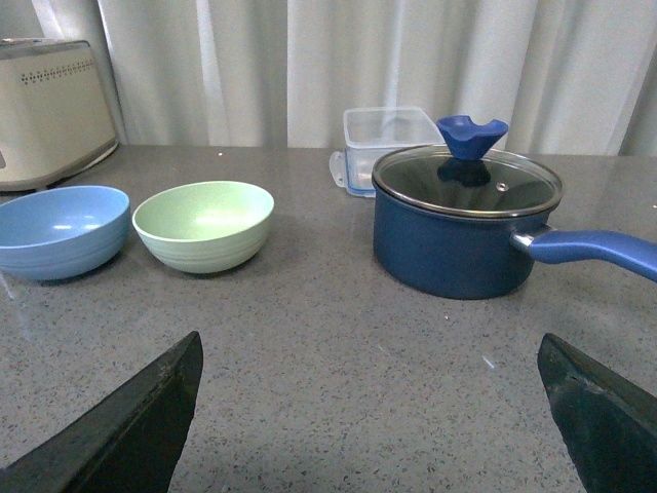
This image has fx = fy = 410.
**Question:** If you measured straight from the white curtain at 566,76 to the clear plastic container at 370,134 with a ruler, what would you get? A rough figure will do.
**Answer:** 34 centimetres

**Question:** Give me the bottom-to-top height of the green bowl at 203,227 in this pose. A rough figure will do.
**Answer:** 6 centimetres

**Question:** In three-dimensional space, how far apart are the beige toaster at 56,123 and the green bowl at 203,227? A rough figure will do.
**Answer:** 32 centimetres

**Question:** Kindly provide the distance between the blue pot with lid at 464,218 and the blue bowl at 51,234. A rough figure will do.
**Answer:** 41 centimetres

